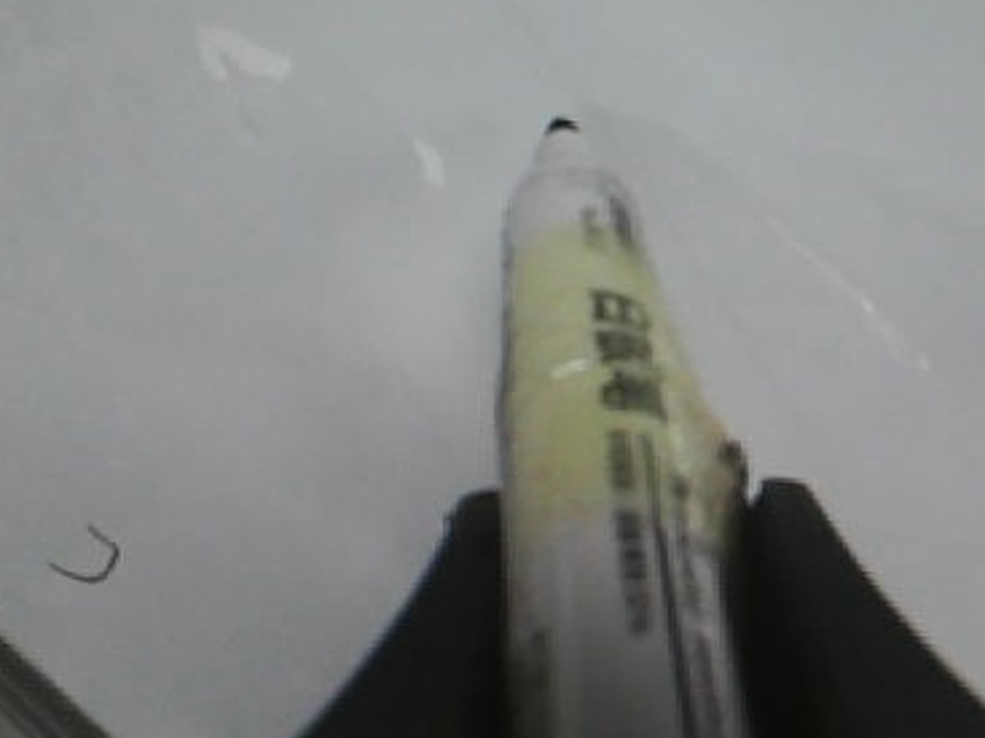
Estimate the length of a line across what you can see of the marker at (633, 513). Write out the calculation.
Actual size ≈ 1.9 cm
Opposite edges: (505, 521), (738, 507)
Apparent size = sqrt((738 - 505)^2 + (521 - 507)^2) = 233 px
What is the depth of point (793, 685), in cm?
8.2
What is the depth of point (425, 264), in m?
0.19
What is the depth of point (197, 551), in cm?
20.0
